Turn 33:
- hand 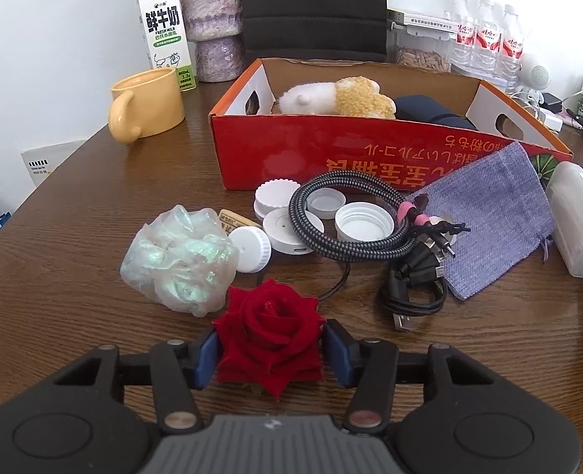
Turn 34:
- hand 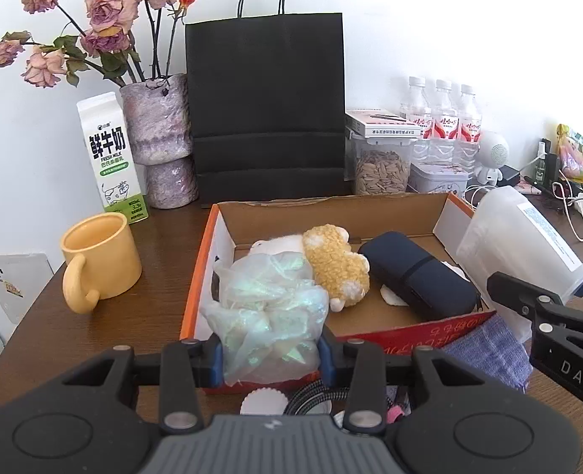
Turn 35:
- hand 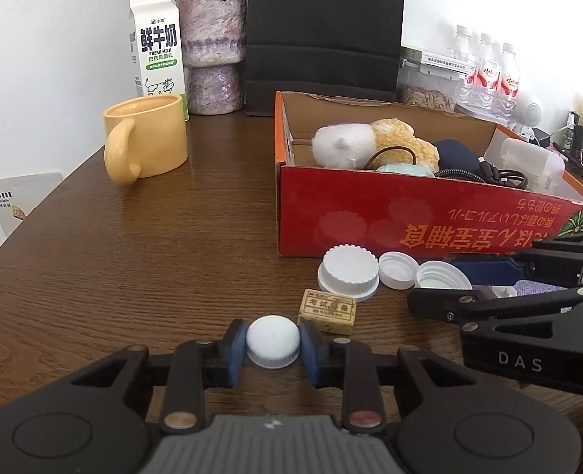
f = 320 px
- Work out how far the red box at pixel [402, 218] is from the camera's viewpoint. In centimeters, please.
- Depth: 20.2 cm.
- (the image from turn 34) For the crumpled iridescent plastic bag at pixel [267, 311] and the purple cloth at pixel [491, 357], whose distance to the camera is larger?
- The purple cloth, it's more distant.
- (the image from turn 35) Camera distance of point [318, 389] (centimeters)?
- Looks like 14.4 cm.
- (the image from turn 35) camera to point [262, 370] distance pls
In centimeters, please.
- 15.2 cm.
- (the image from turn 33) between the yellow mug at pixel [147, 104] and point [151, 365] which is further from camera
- The yellow mug at pixel [147, 104] lies farther out.
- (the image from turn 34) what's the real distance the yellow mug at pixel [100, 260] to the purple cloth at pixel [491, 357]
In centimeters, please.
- ~40.9 cm
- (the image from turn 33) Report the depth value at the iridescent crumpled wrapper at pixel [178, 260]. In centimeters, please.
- Around 15.0 cm.
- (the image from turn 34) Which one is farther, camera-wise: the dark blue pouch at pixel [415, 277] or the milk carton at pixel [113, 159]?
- My answer is the milk carton.
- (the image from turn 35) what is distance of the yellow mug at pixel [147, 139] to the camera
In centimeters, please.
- I'd estimate 29.5 cm.
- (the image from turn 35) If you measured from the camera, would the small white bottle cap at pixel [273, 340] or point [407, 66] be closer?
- The small white bottle cap at pixel [273, 340] is nearer the lens.
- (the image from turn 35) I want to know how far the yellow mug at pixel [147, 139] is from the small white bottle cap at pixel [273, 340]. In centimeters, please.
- Estimated: 25.9 cm.
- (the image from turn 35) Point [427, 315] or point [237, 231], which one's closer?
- Should be point [427, 315].
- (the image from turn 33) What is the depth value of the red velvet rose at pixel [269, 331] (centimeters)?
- It's about 12.8 cm away.
